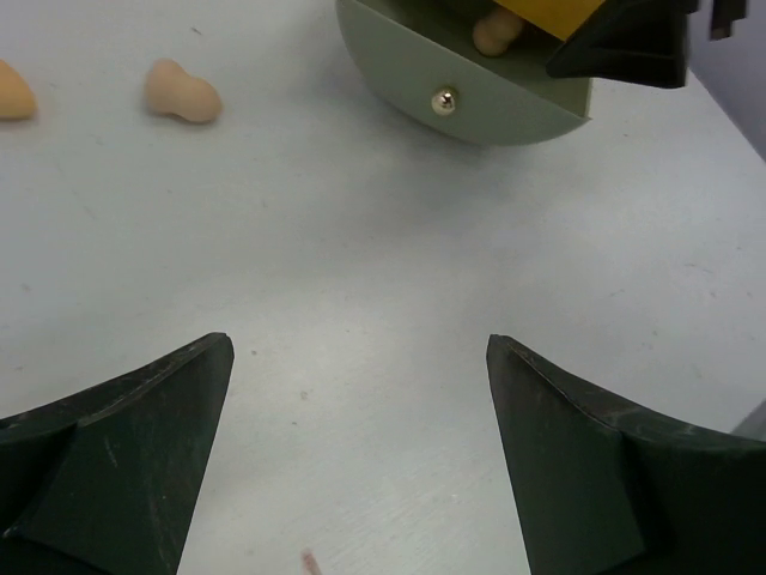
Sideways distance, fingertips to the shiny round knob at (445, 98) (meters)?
right by 0.061
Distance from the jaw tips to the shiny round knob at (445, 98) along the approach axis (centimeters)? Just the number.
27.7
